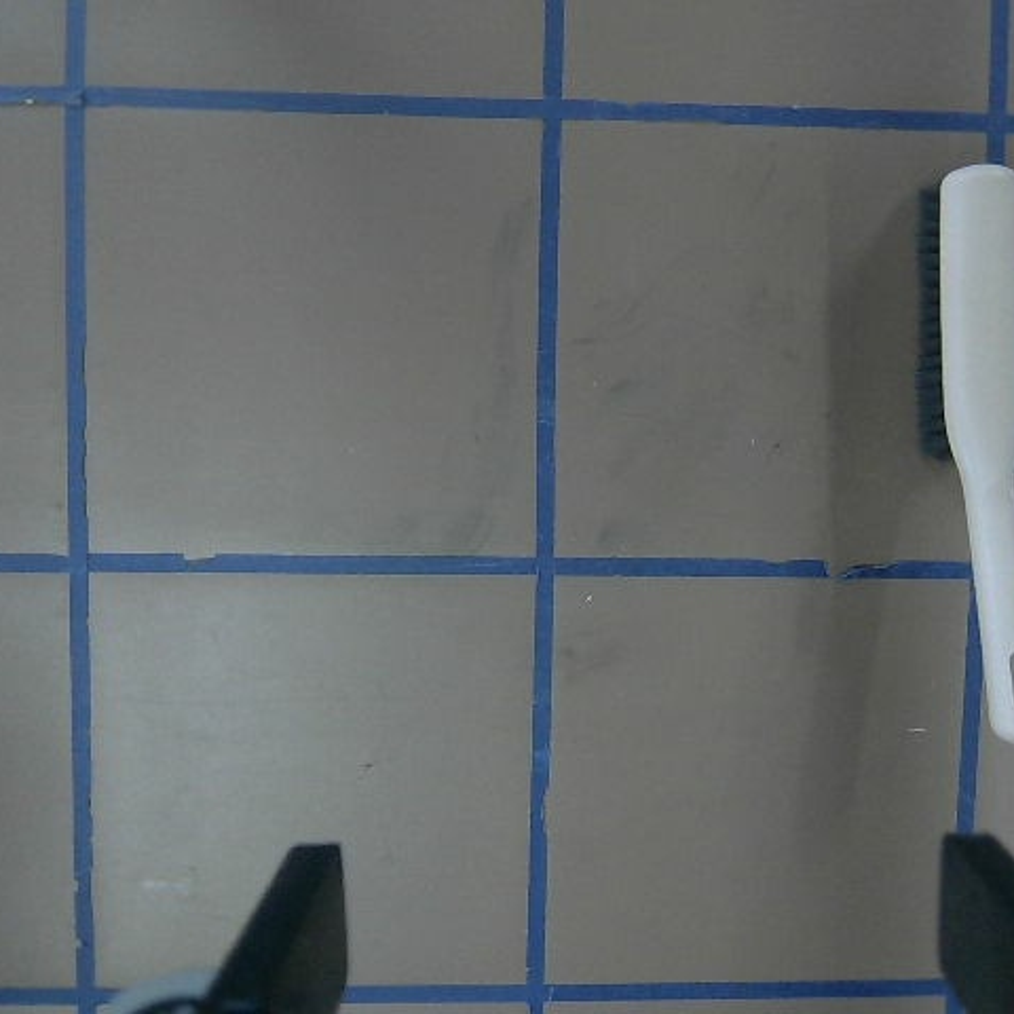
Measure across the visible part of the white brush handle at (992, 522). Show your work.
True size ≈ 28.0 cm
Edges: (975, 165), (1003, 737)
Size in pixels = √((1003 - 975)² + (737 - 165)²) = 573 px
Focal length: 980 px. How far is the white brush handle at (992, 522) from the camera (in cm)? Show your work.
Depth = focal length × true size / size in pixels = 980 × 28.0 / 573 = 47.9 cm
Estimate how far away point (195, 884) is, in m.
0.532
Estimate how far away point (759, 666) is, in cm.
53.8
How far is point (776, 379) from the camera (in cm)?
52.6
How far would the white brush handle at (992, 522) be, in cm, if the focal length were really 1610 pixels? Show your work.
Depth = focal length × true size / size in pixels = 1610 × 28.0 / 573 = 78.7 cm
